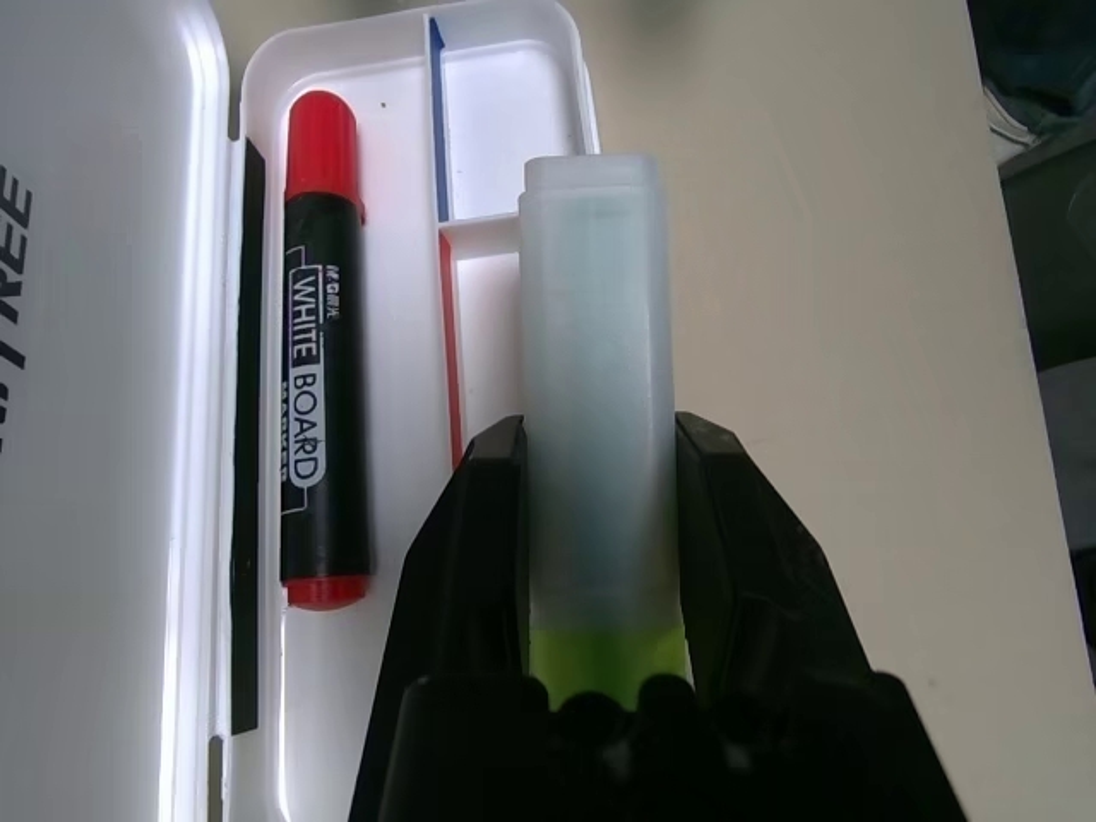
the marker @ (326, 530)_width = 0.017 meters.
